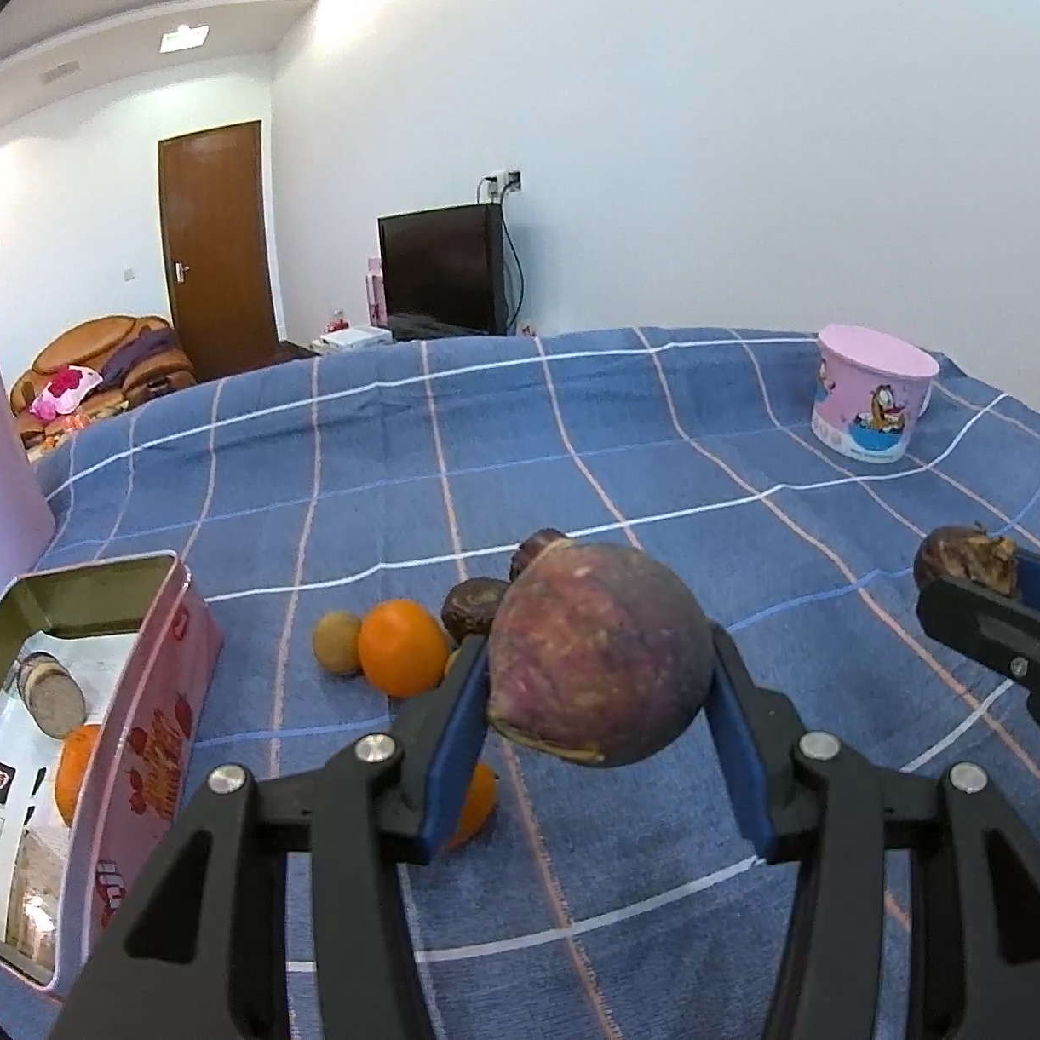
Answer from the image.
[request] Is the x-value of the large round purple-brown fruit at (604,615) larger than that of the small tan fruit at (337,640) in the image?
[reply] Yes
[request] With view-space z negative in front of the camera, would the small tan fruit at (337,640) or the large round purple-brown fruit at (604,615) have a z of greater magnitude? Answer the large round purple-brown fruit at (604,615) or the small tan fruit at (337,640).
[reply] The small tan fruit
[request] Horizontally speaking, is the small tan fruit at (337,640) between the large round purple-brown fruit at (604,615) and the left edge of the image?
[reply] Yes
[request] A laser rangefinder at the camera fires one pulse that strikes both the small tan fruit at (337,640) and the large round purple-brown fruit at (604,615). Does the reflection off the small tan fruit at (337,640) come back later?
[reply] Yes
